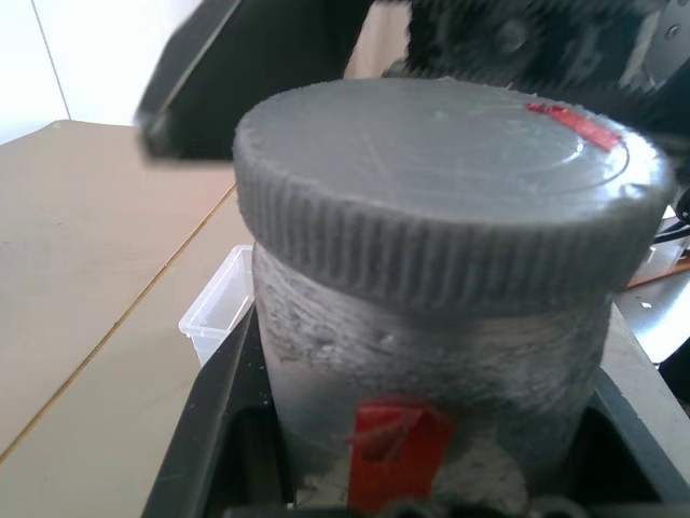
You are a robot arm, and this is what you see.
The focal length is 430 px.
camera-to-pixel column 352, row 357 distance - 58mm
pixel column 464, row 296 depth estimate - 51mm
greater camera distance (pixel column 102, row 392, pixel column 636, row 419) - pixel column 102, row 392
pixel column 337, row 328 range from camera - 57mm
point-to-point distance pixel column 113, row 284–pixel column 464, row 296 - 386mm
